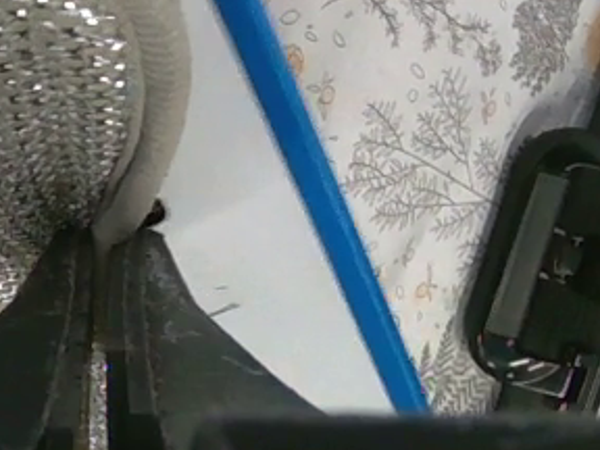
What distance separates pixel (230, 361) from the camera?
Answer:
9.0 cm
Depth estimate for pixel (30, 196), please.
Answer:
13.6 cm
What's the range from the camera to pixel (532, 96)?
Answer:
48.8 cm
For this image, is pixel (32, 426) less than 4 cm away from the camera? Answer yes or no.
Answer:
No
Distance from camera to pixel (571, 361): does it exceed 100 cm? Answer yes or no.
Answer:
No
